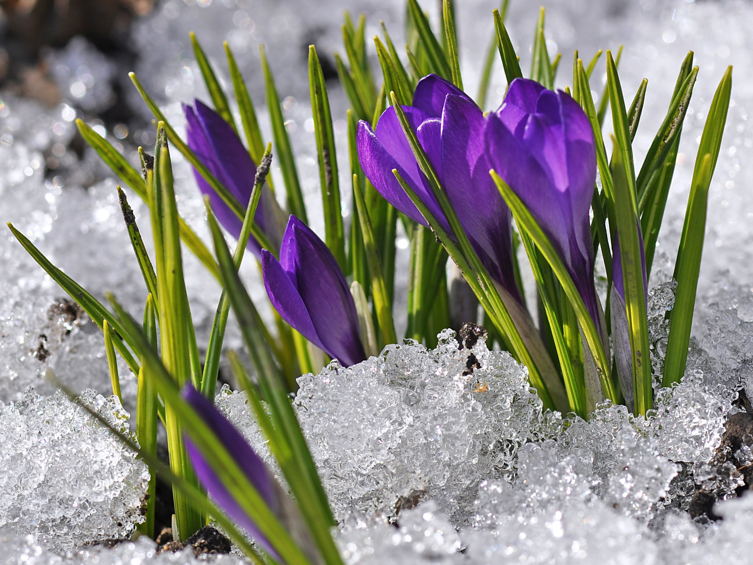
Say the depth of point <615, 402>.
approximately 18.0 centimeters
Distance of the narrow grass-like leaf at <175, 326> from the lens?
approximately 15.6 centimeters
Point <447, 168> — depth?
approximately 15.3 centimeters
What's the 3D distance point <447, 376> to the narrow grass-like leaf at <175, 326>?
approximately 5.9 centimeters
Guess how far point <420, 321> is from the lens.
approximately 20.5 centimeters
Estimate how far point <447, 168> lies from point <615, 402> in the physical scene.
approximately 6.3 centimeters
